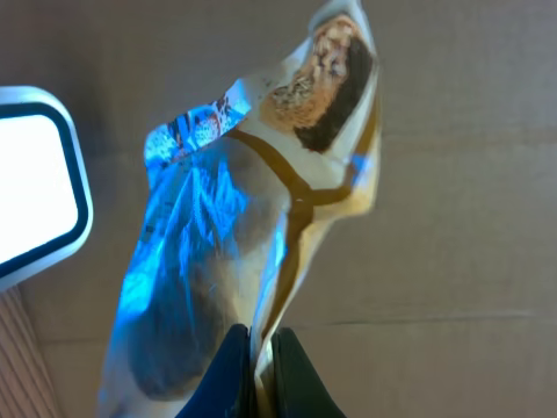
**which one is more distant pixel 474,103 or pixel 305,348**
pixel 305,348

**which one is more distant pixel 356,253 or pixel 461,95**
pixel 356,253

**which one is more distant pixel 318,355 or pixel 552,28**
pixel 318,355

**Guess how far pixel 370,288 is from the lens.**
approx. 10.7 inches

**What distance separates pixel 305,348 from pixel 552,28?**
approx. 10.3 inches

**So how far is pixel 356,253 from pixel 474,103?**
approx. 4.7 inches

